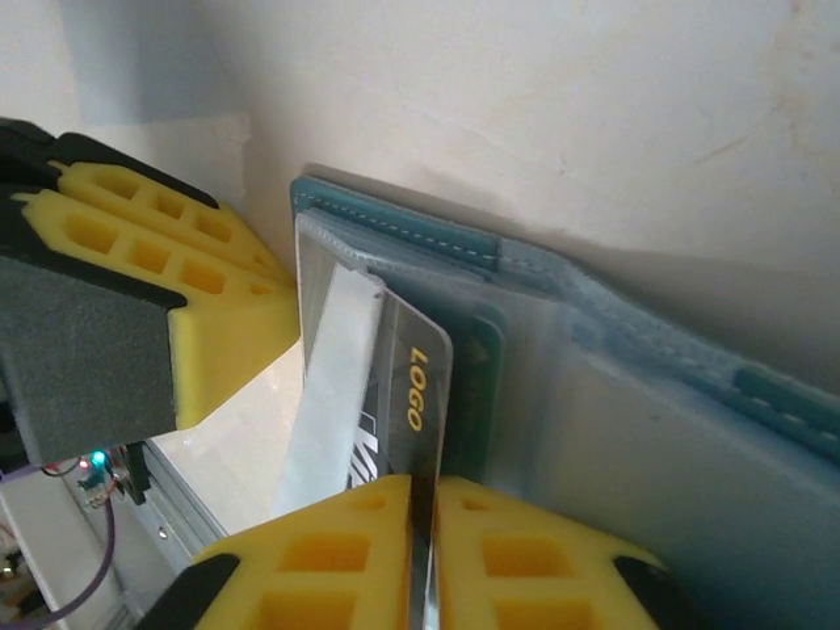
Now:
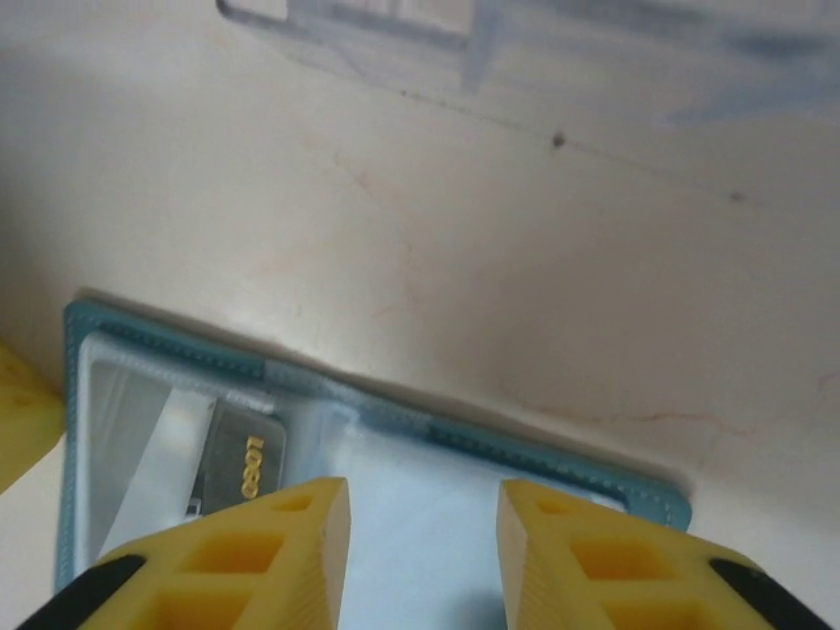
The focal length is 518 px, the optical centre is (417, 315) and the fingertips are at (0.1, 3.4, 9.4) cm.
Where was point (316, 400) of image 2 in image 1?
[554, 303]
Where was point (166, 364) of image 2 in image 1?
[365, 241]
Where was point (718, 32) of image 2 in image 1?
out of view
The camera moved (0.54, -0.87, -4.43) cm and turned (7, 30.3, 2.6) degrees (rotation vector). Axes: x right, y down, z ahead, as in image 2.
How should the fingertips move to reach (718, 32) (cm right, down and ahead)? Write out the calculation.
In image 1: out of view, so can't triangulate
Depth by eye ~ 8.9 cm
Right of the camera = (x - centre x) * depth / focal length = (718 - 417) * 8.9 / 518 = 5.2 cm
Down from the camera = (y - centre y) * depth / focal length = (32 - 315) * 8.9 / 518 = -4.9 cm
Offset = (right, down, depth) - fingertips = (5.2, -4.9, 8.9) - (0.1, 3.4, 9.4) = (5.1, -8.3, -0.5) cm
Between the fingers? no
